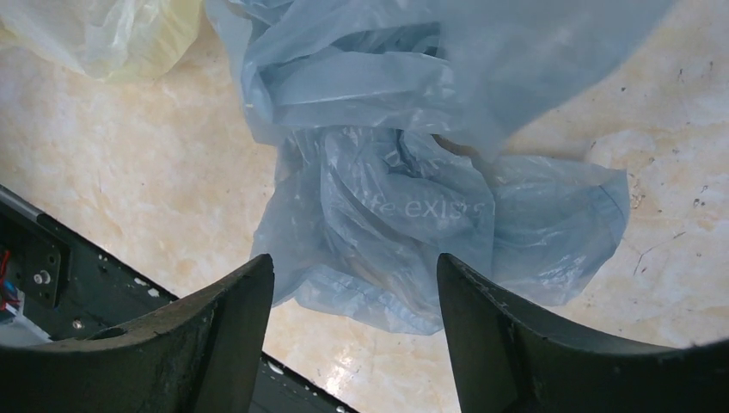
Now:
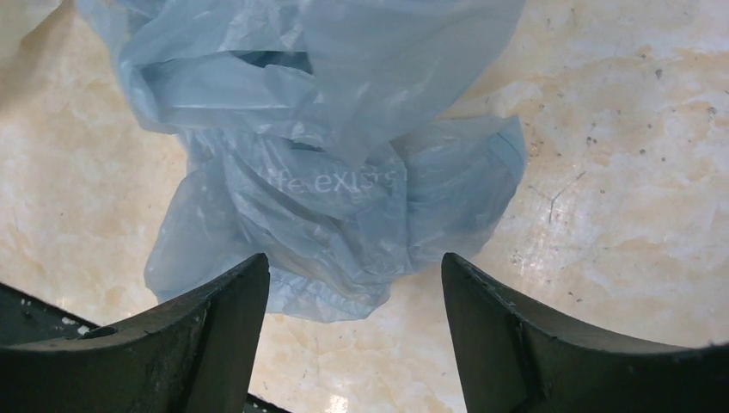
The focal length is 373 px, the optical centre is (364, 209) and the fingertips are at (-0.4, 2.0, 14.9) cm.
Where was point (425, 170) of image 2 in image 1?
[514, 206]
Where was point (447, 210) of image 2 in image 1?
[537, 256]
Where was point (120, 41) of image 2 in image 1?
[243, 51]
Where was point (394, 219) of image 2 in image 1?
[478, 253]
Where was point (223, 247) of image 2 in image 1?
[308, 254]
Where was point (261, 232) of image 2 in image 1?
[346, 245]
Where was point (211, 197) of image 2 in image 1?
[303, 206]
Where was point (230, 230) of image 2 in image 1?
[317, 239]
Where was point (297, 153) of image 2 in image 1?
[392, 178]
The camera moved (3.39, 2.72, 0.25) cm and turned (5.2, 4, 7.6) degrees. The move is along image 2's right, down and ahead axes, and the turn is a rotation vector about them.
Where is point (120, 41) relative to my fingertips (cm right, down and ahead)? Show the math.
Same point in image 1: (243, 51)
Lens distortion: small
Without the rotation = (243, 51) rotated by (-5.2, -4, -7.6) degrees = (200, 105)
Disparity in x = 200 - 120 = 80 px
Pixels from centre = 200 - 364 = -164 px
Depth = (focal length · move right - pixels from centre · move ahead) / disparity = (373 · 3.39 - (-164) · 0.25) / 80 = (1264.47 - (-41)) / 80 = 1305.47 / 80 = 16.3 cm
Right of the camera ≈ -10.9 cm
Down from the camera ≈ -7.4 cm
From the fingertips = (right, down, depth) - fingertips = (-10.9, -7.4, 16.3) - (-0.4, 2.0, 14.9) = (-10.5, -9.4, 1.4) cm
Would closing now pinch that exact spot? no
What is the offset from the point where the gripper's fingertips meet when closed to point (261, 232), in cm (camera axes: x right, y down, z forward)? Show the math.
Same point in image 1: (346, 245)
Lens distortion: small
Without the rotation = (346, 245) rotated by (-5.2, -4, -7.6) degrees = (327, 284)
Disparity in x = 327 - 261 = 66 px
Pixels from centre = 327 - 364 = -37 px
Depth = (focal length · move right - pixels from centre · move ahead) / disparity = (373 · 3.39 - (-37) · 0.25) / 66 = (1264.47 - (-9.25)) / 66 = 1273.72 / 66 = 19.3 cm
Right of the camera = (x - centre x) · depth / focal length = (261 - 364) · 19.3 / 373 = -5.3 cm
Down from the camera = (y - centre y) · depth / focal length = (232 - 209) · 19.3 / 373 = 1.2 cm
From the fingertips = (right, down, depth) - fingertips = (-5.3, 1.2, 19.3) - (-0.4, 2.0, 14.9) = (-4.9, -0.8, 4.4) cm
Would closing now pinch that exact spot? no
